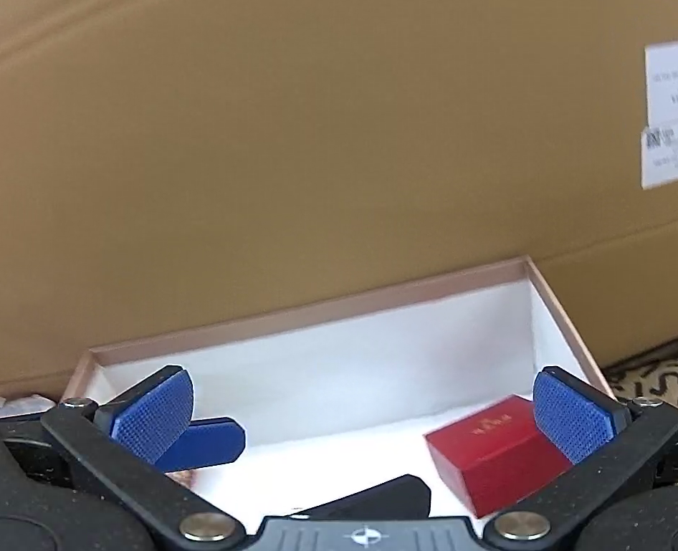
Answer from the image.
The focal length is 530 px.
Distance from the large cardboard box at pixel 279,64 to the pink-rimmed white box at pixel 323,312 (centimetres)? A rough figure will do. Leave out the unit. 15
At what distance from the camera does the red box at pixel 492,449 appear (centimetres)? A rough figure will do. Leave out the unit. 27
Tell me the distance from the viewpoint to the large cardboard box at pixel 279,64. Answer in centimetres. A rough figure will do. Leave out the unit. 25
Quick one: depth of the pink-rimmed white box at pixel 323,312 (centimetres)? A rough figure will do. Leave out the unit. 33
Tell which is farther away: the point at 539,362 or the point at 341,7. point at 539,362
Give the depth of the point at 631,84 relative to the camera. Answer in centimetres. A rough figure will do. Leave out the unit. 26
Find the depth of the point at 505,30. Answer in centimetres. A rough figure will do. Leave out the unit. 25
